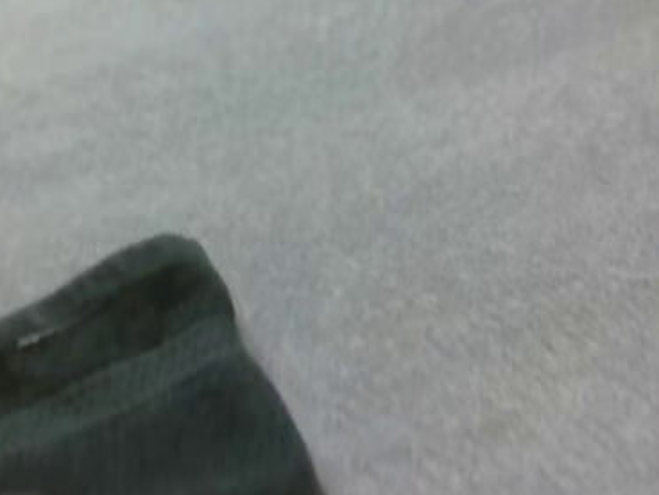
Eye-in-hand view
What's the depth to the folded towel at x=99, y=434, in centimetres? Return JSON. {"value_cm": 41.0}
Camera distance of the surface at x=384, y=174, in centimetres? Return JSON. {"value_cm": 51.2}
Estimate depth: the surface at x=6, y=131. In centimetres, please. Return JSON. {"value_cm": 57.1}
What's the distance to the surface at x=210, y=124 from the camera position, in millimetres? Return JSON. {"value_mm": 554}
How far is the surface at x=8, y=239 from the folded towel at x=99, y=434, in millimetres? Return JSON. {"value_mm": 144}
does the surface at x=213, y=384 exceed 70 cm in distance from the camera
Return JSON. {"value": false}
